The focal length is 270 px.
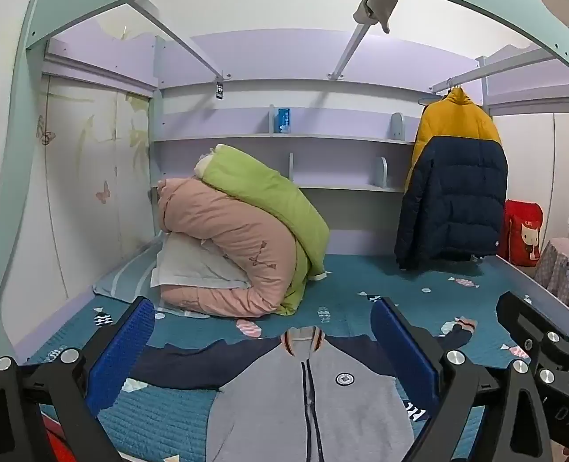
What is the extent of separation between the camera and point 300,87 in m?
1.254

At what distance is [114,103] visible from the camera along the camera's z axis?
899 mm

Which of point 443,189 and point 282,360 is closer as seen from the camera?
point 282,360

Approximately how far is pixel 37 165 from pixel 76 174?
0.644 feet

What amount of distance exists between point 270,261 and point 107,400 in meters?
0.800

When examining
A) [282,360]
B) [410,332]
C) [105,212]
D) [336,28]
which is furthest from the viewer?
[336,28]

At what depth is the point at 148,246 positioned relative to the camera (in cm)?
125.1

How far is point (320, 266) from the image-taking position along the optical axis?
1.060 meters

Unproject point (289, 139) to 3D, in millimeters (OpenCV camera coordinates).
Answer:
(28, -448, 1277)

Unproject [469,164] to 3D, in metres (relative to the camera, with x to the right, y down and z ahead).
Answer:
(0.839, -0.289, 0.983)

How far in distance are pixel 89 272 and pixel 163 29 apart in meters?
0.905

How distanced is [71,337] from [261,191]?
0.839 metres

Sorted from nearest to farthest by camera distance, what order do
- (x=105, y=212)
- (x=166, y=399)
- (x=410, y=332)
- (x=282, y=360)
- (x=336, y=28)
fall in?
1. (x=410, y=332)
2. (x=166, y=399)
3. (x=282, y=360)
4. (x=105, y=212)
5. (x=336, y=28)

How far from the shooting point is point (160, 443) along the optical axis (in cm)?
38.7

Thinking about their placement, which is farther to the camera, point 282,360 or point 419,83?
point 419,83

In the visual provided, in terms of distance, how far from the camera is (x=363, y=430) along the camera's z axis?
0.459 m

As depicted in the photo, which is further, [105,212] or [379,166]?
[379,166]

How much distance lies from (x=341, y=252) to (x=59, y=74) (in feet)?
5.052

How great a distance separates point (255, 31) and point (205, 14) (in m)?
0.326

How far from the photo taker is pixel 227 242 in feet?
2.852

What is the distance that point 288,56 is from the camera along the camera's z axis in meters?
1.165

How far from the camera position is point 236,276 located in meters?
0.895

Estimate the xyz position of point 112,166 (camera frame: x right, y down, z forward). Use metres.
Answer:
(-0.735, -0.278, 0.968)
